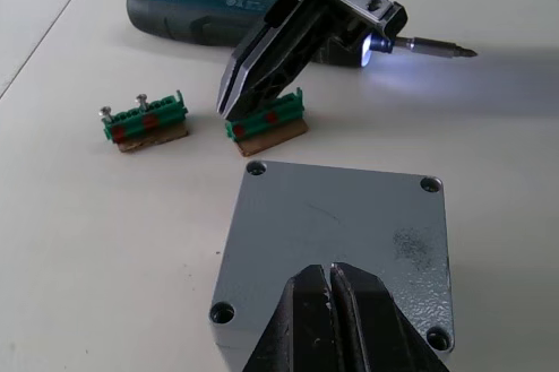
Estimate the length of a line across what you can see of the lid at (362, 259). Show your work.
True size ≈ 7.8 cm
Endpoints: (218, 271), (447, 253)
Size in pixels = √((447 − 218)² + (271 − 253)²) = 230 px
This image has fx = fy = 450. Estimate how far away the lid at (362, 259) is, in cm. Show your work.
Depth = focal length × true size ÷ size in pixels = 450 × 7.8 ÷ 230 = 15.3 cm
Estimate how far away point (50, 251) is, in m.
0.223
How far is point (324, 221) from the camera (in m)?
0.160
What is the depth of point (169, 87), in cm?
29.3
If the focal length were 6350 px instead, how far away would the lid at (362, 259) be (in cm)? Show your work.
Depth = focal length × true size ÷ size in pixels = 6350 × 7.8 ÷ 230 = 215.3 cm
